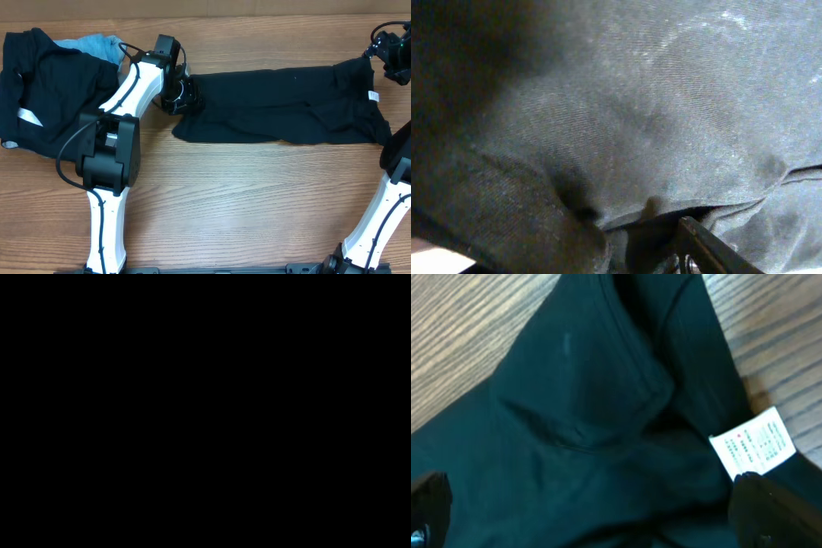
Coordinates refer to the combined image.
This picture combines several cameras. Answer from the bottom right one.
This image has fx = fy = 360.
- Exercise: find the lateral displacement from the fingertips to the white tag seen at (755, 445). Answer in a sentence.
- I'd say 8.3 cm right.
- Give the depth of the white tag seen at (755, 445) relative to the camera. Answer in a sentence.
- That's 17.7 cm.
